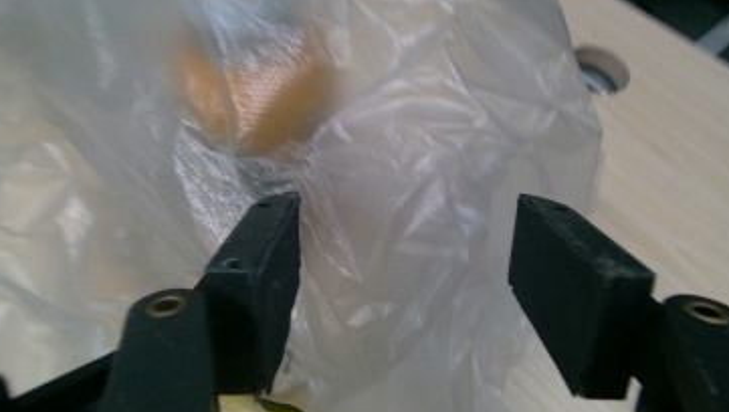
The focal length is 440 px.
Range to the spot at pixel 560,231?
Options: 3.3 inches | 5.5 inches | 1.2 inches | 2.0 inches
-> 3.3 inches
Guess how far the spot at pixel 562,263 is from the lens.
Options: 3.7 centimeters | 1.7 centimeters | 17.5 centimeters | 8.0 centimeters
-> 8.0 centimeters
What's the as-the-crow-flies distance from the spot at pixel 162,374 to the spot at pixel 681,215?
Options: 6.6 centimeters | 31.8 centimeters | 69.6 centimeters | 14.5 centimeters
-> 31.8 centimeters
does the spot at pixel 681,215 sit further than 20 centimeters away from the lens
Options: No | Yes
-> Yes
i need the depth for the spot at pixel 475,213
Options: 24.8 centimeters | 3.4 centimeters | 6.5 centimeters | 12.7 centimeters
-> 24.8 centimeters
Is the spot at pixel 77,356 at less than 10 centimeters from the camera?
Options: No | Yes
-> No
